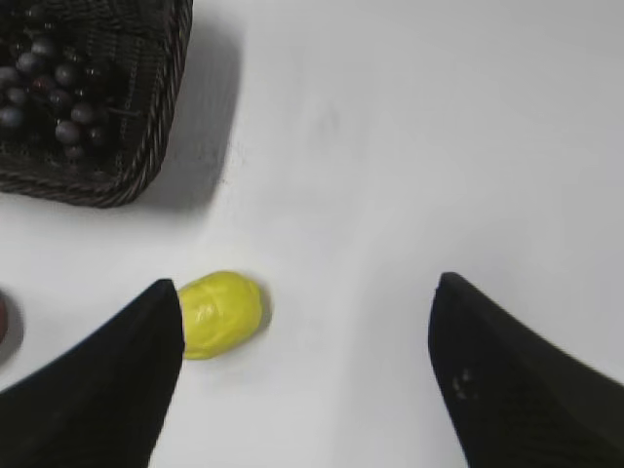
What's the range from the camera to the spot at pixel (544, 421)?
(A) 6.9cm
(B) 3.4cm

(A) 6.9cm

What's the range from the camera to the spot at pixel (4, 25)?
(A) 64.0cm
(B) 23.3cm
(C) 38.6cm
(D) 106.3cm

(C) 38.6cm

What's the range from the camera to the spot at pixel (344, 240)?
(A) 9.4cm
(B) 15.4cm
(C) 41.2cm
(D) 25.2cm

(C) 41.2cm

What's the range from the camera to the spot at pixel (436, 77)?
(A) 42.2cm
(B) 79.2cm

(A) 42.2cm

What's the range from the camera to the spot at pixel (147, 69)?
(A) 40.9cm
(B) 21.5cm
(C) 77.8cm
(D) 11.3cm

(A) 40.9cm

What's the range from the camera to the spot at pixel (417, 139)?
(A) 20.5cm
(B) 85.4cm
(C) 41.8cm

(C) 41.8cm

